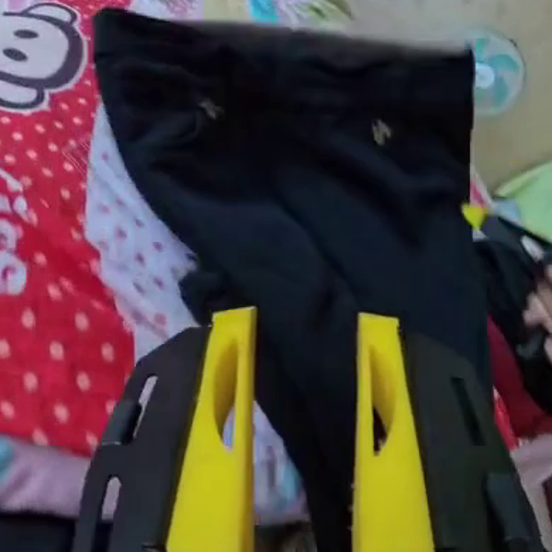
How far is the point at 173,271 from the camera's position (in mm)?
247

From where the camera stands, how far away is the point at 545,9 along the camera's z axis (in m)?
1.206

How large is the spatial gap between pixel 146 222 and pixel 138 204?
1.6 centimetres

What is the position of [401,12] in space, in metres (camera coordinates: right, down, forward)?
(0.437, -0.994, 1.281)

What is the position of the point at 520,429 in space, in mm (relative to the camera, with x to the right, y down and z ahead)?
(384, 236, 527)

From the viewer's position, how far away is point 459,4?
124.4 cm

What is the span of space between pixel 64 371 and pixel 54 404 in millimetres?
16

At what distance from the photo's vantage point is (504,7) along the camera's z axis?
4.032 ft

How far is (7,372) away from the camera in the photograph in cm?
15.6

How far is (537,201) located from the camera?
1.840 meters

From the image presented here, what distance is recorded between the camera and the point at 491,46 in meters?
1.191

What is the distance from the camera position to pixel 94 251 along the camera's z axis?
0.222 m

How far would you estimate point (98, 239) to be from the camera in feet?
0.749

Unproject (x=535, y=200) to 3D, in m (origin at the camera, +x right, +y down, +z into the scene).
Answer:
(1.365, -0.437, 1.847)
